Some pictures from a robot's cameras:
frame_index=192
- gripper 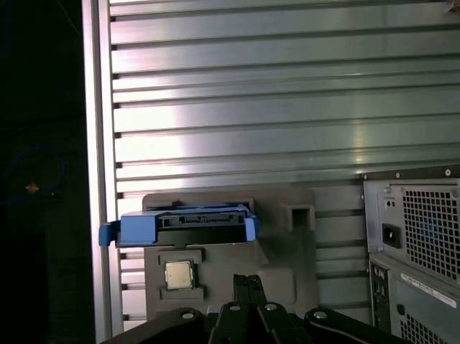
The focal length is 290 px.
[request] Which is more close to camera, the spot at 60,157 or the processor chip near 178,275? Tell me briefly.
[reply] The closer one is the processor chip near 178,275.
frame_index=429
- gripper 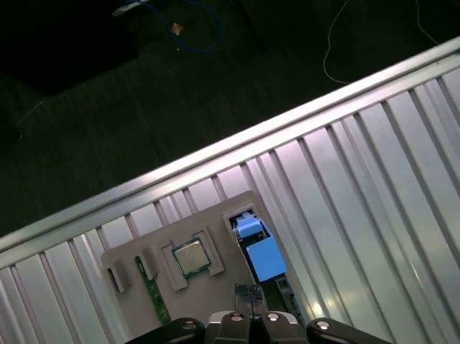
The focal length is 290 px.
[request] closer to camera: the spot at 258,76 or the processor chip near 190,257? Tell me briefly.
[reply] the processor chip near 190,257
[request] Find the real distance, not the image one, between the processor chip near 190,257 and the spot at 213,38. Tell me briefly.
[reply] Roughly 107.3 cm in a straight line.
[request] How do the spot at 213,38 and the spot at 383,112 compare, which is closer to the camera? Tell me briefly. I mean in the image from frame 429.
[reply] Going with the spot at 383,112.
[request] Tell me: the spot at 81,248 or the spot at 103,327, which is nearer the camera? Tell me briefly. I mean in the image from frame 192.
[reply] Looks like the spot at 103,327.
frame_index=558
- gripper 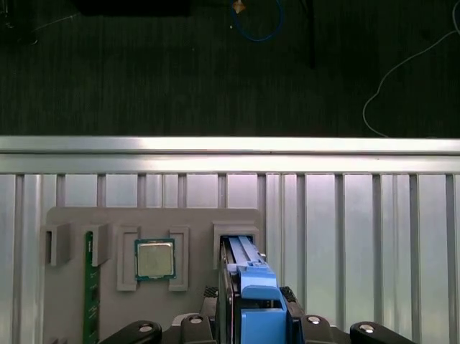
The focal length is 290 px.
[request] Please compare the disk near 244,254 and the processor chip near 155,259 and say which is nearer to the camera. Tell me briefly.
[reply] Should be the disk.
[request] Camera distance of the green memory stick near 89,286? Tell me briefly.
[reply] Approximately 24.7 cm.
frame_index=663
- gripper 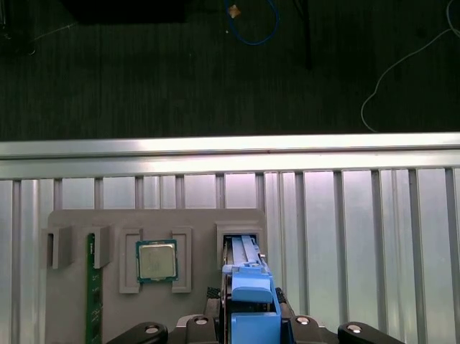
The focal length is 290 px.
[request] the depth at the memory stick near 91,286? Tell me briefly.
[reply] The memory stick near 91,286 sits about 24.5 cm away.
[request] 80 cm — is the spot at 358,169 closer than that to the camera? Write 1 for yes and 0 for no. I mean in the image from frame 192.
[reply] 1
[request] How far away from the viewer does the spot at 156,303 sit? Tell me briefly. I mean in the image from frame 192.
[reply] I'd say 35.4 cm.
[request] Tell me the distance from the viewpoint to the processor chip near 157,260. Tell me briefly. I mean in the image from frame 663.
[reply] About 25.5 cm.
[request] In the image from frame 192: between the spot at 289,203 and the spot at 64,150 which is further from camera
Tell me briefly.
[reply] The spot at 64,150.
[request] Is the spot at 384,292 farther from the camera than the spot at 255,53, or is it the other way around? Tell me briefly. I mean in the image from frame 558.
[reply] The spot at 255,53, it's more distant.
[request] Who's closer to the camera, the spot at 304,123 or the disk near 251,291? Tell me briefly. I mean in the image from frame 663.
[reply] The disk near 251,291 is closer.
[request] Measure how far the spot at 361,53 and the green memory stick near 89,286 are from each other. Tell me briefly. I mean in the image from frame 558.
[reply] They're about 123.3 cm apart.
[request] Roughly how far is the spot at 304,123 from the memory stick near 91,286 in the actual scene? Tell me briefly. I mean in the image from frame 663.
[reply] About 102.2 cm, straight-line.
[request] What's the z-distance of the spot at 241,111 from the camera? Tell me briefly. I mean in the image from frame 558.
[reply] It's 107.6 cm away.
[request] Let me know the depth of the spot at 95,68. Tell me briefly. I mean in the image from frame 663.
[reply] About 109.9 cm.
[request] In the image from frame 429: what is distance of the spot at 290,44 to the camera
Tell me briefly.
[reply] It's about 117.8 cm away.
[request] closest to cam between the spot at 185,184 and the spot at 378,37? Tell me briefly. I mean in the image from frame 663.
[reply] The spot at 185,184 is in front.
